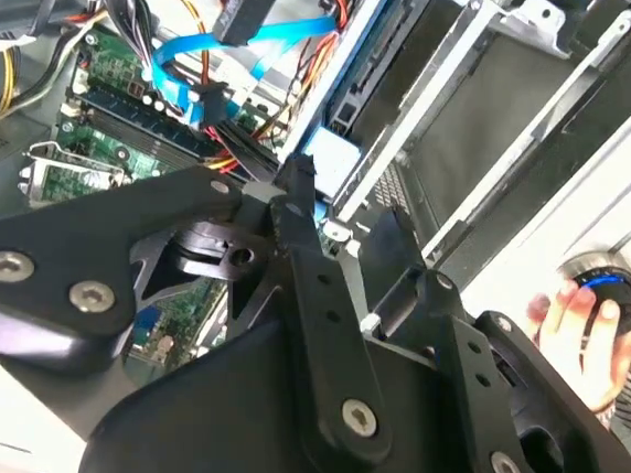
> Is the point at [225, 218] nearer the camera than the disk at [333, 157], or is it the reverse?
It looks like the point at [225, 218] is nearer.
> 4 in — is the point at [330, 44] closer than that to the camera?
no
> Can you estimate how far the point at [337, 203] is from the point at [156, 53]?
Just about 4.0 in.
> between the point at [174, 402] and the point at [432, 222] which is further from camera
The point at [432, 222] is further away.
